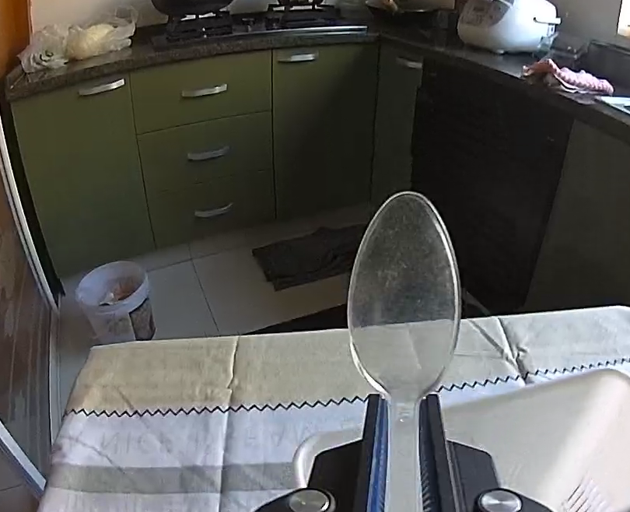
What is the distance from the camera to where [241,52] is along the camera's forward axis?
143.6 centimetres

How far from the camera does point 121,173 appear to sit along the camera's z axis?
1.488m

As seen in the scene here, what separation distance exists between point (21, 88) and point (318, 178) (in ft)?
3.703

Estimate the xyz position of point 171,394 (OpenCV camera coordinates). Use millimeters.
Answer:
(-120, 109, 368)

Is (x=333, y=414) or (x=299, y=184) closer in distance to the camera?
(x=333, y=414)

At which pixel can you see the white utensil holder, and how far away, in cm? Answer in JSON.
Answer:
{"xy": [568, 446], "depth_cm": 17.5}

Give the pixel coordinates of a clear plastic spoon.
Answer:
(403,290)

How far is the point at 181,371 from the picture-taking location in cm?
38.8

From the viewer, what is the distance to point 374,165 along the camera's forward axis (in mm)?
1850

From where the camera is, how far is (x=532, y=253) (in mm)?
1135

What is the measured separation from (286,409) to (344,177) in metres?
1.561

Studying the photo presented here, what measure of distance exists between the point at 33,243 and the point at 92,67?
22.84 inches

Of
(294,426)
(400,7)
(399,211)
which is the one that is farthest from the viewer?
(400,7)

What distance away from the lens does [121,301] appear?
1300 millimetres

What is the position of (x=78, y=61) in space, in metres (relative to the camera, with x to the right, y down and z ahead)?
(-0.813, -0.647, 1.371)

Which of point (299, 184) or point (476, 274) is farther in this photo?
point (299, 184)

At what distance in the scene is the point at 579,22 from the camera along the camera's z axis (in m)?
1.335

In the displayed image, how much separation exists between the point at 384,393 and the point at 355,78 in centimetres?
164.2

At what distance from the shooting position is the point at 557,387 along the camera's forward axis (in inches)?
6.63
